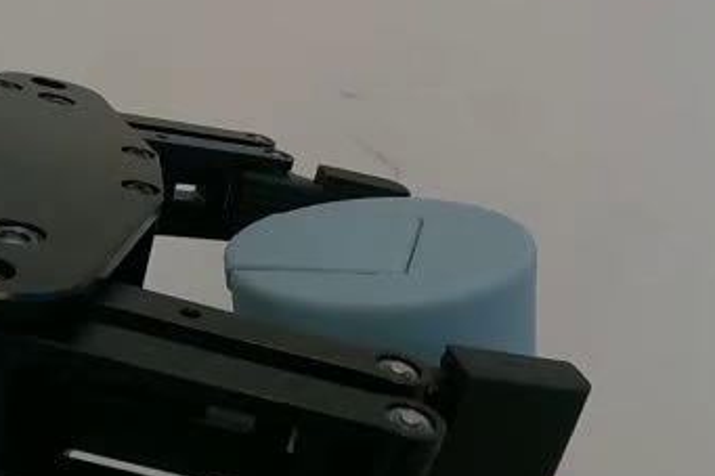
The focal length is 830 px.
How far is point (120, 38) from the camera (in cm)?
50.6
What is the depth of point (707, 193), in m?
0.40
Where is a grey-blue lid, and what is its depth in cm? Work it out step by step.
Position in the image: (403, 275)
Edge pixels: (227, 262), (534, 290)
Size in the image = sqrt((534 - 227)**2 + (290 - 262)**2) = 308 px
Actual size ~ 4.1 cm
Depth = focal length * actual size / size in the image = 830 * 4.1 / 308 = 11.0 cm
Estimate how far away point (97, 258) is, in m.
0.09
